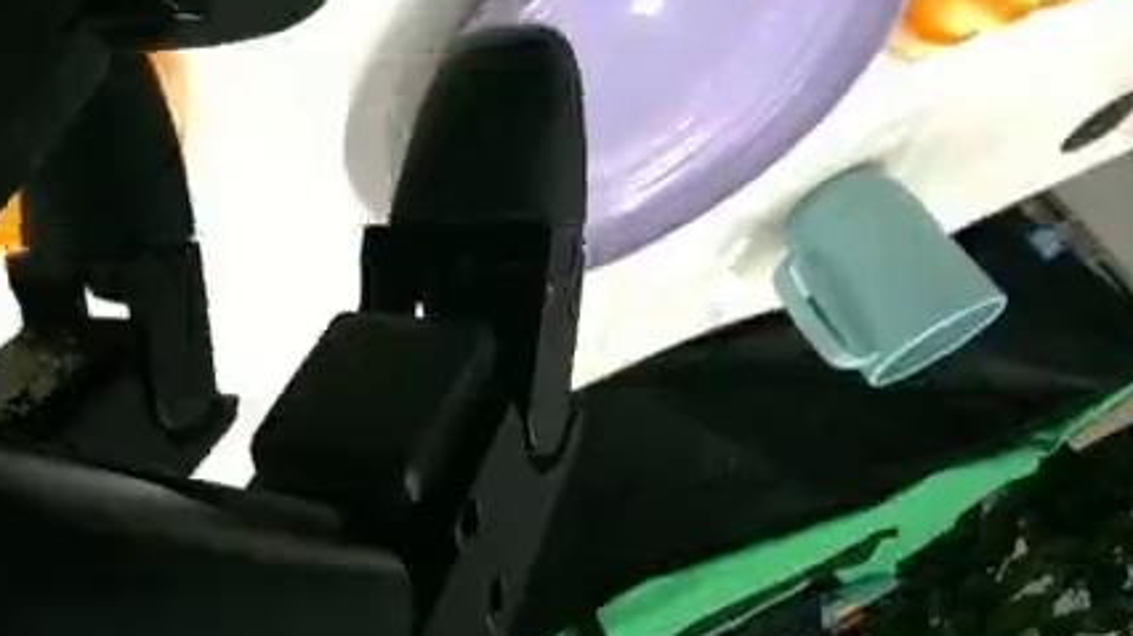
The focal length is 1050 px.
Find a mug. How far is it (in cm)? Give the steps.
Pixel: (886, 296)
Opposite edges: (800, 203), (944, 359)
Size in the image = sqrt((944 - 800)^2 + (359 - 203)^2) = 212 px
Real size: about 11.1 cm
Depth = focal length * real size / size in the image = 1050 * 11.1 / 212 = 55.0 cm
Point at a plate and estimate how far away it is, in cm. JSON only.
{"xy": [727, 43], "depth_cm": 37.0}
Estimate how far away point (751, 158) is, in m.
0.416
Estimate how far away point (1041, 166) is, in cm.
66.9
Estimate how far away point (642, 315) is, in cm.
57.8
